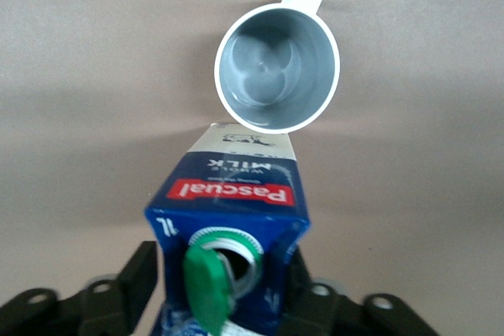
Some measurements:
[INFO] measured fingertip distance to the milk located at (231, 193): 50 millimeters
